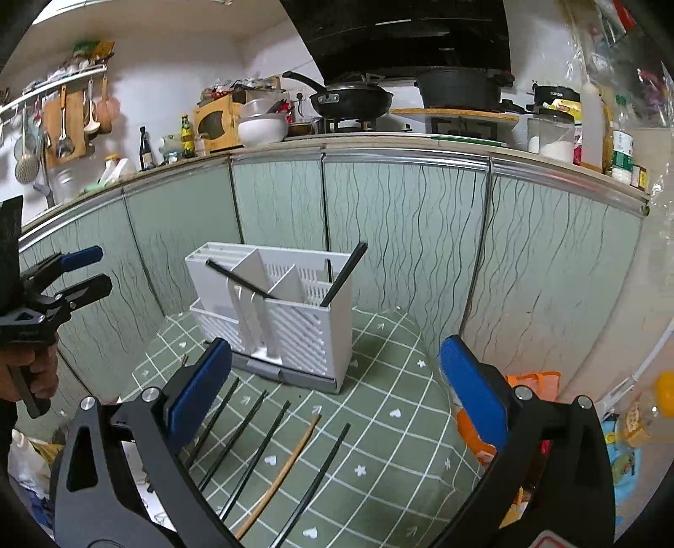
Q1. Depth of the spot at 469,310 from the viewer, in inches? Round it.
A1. ~24 inches.

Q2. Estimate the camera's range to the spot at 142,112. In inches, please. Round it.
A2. ~35 inches.

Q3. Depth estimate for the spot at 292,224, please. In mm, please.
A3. ~862 millimetres.

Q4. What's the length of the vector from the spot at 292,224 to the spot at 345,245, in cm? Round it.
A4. ~21 centimetres.

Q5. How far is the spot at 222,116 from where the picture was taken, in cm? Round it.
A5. ~104 centimetres.

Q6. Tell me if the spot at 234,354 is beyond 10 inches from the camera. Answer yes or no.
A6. Yes.

